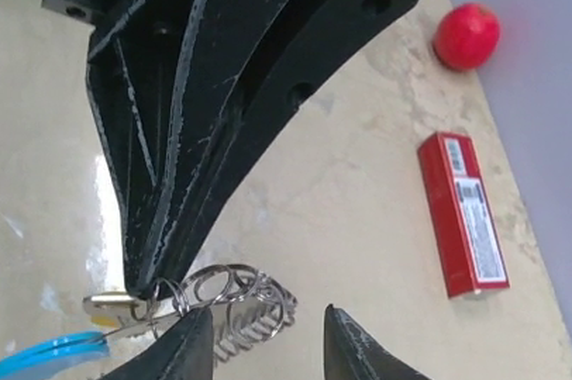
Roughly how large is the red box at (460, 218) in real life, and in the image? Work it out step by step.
Physical size ~ 18.7 cm
Endpoints: (439, 132), (479, 293)
Apparent size = sqrt((479 - 439)**2 + (293 - 132)**2) = 166 px
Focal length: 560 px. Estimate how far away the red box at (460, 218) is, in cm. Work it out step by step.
Distance from the camera = focal length * physical size / apparent size = 560 * 18.7 / 166 = 63.1 cm
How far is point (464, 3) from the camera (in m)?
0.756
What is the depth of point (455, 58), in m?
0.699
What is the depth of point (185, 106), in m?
0.146
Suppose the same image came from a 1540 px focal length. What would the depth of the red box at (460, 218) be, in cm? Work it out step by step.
Distance from the camera = focal length * physical size / apparent size = 1540 * 18.7 / 166 = 173.5 cm
